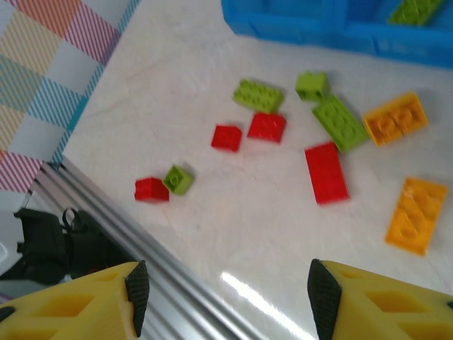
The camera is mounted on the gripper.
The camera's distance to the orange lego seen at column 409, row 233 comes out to two hundred forty millimetres.
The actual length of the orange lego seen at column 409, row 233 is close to sixty-two millimetres.
